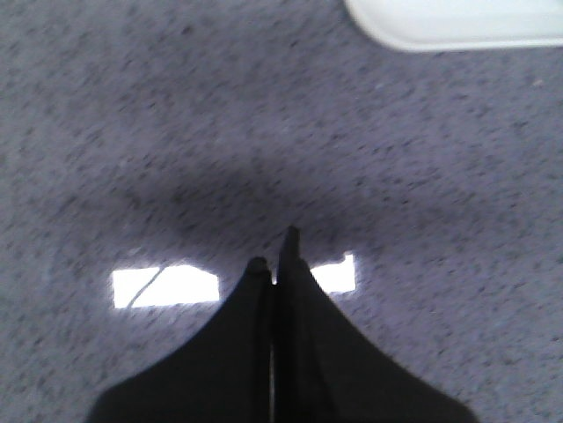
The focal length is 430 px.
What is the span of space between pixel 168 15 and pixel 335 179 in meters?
0.113

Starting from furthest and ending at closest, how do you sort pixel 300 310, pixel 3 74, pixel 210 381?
pixel 3 74
pixel 300 310
pixel 210 381

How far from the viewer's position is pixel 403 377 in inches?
2.65

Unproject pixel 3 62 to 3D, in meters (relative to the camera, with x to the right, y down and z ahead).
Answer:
(-0.132, -0.061, 0.205)

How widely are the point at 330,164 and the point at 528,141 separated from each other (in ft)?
0.333

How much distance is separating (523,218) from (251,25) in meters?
0.167

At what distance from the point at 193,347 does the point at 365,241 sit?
0.152m

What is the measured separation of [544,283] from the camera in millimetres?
221

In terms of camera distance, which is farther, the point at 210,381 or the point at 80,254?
the point at 80,254

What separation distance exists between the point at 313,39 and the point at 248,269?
138mm

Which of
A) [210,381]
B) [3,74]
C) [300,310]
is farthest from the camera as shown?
[3,74]

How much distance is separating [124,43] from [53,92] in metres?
0.041

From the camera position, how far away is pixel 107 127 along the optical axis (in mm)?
208

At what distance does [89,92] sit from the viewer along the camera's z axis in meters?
0.208

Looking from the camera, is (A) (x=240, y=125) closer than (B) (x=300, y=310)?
No

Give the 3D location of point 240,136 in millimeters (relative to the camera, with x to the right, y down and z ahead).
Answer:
(-20, -27, 211)

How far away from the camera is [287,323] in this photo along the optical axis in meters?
0.098

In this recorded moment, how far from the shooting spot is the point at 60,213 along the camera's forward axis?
20.7 centimetres

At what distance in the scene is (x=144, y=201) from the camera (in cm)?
20.9

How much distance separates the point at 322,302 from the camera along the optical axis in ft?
0.305

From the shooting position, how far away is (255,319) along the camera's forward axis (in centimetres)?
8.5

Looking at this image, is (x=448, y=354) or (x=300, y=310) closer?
(x=300, y=310)

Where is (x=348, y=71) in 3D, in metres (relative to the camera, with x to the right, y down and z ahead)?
(0.033, -0.059, 0.213)
